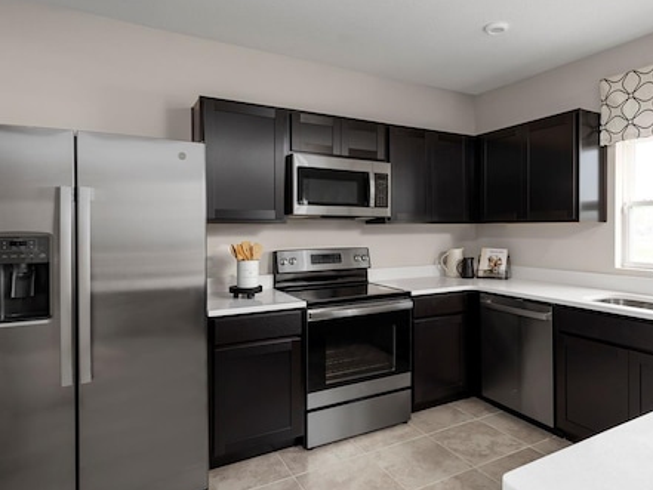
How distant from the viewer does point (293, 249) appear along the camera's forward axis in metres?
3.39

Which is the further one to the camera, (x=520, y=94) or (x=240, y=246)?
(x=520, y=94)

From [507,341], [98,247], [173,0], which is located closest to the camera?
[98,247]

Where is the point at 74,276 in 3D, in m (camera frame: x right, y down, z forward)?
(-1.06, 0.13, 2.09)

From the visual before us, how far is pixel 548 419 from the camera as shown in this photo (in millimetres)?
2781

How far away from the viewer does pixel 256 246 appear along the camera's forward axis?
114 inches

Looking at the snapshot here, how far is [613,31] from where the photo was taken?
267cm

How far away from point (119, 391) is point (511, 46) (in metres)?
3.11

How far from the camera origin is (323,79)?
3.53 metres

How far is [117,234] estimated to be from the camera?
84.9 inches

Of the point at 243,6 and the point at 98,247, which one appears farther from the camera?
the point at 243,6

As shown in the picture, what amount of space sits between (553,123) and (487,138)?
2.13 ft

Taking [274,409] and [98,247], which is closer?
[98,247]

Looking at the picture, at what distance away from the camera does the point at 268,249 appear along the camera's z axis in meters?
3.34

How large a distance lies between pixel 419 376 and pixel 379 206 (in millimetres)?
1245

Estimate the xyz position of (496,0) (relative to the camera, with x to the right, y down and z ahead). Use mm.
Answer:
(950, -1361, 2387)

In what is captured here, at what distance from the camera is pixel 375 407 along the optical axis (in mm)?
2962

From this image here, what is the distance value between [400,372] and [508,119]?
238 cm

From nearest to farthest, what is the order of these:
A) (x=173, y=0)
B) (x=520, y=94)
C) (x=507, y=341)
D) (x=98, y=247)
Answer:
(x=98, y=247), (x=173, y=0), (x=507, y=341), (x=520, y=94)

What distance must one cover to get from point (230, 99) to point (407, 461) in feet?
8.34

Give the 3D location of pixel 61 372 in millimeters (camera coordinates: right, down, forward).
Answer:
(-1104, 534, 2092)

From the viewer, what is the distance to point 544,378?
280 centimetres

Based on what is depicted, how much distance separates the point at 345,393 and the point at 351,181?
1432 millimetres
